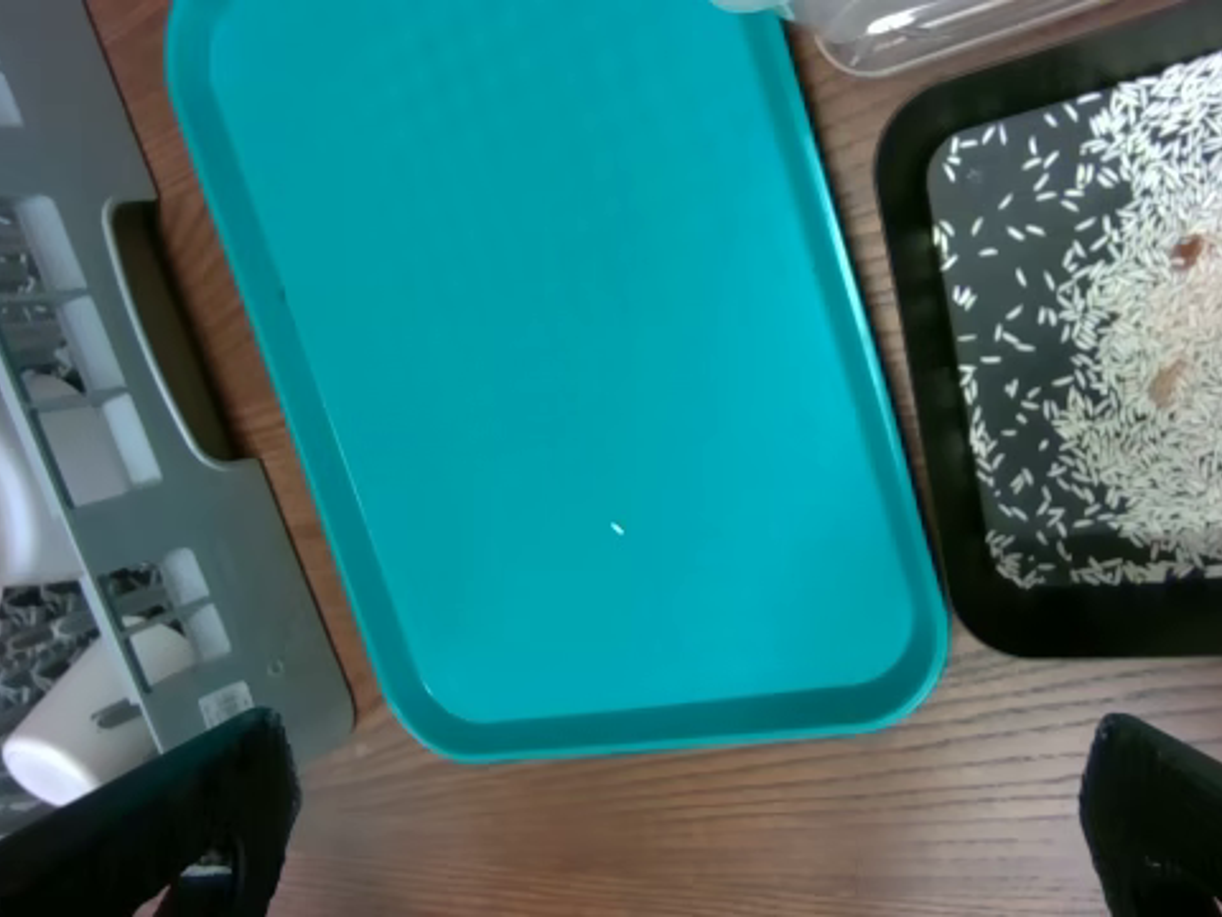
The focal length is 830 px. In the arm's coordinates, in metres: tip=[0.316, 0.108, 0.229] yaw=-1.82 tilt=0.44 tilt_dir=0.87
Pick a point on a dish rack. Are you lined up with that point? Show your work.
Dish rack: pixel (21, 291)
Where the gripper would land: (937, 414)
Gap right in the picture ≈ -0.414 m
Gap up in the picture ≈ 0.037 m
Picture right, in the arm's axes = (cos(yaw), sin(yaw)) = (cos(-1.82), sin(-1.82)) = (-0.247, -0.969)
Picture up, in the arm's axes = (-sin(yaw), cos(yaw)) = (0.969, -0.247)
Move = gap right × picture right + gap up × picture up = -0.414 × (-0.247, -0.969) + 0.037 × (0.969, -0.247) = (0.138, 0.392) m
Goal = tip + move = (0.316, 0.108) + (0.138, 0.392) = (0.454, 0.500) m
Length of the move = √(0.138² + 0.392²) = 0.416 m
Lined up (within 0.02 m)? 0.416 ≥ 0.02, so no
